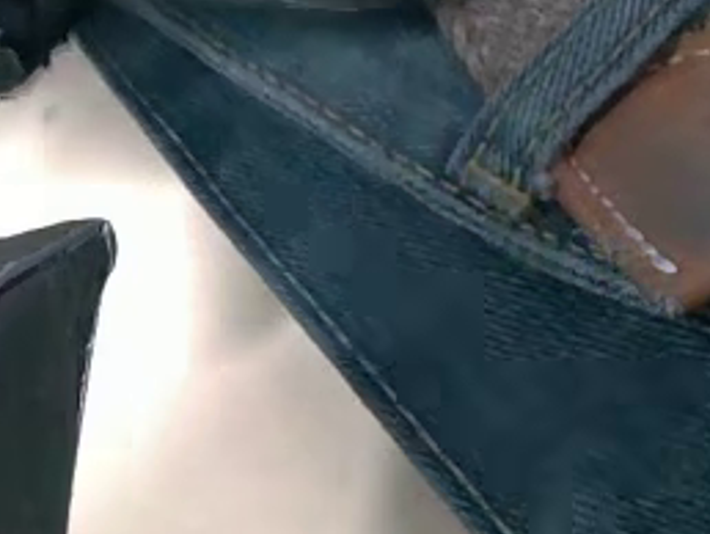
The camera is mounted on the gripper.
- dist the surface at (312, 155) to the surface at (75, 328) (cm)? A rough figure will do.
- About 6 centimeters.
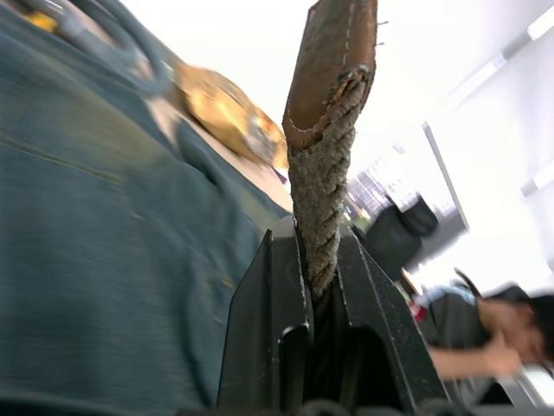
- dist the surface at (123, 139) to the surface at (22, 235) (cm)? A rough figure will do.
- About 14 centimeters.
